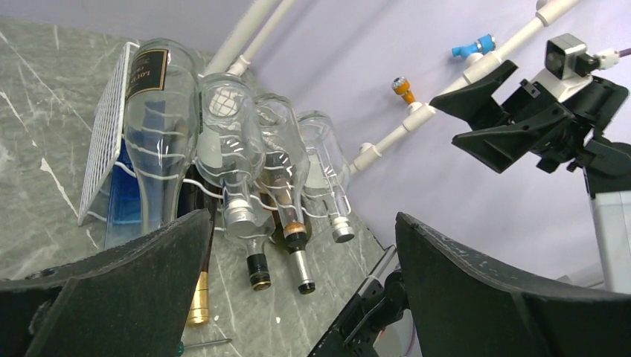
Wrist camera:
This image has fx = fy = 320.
Q: Tell me which of the point at x=285, y=323 and the point at x=449, y=50 sits nearer to the lens. Return JSON.
A: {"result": "point at x=285, y=323"}
Q: What distance is there between the point at x=41, y=238 and the point at x=431, y=268, in inches? Return JSON.
A: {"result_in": 17.0}
Q: Tell me if the point at x=349, y=296 is beyond 40 inches from the camera. Return JSON.
A: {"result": false}
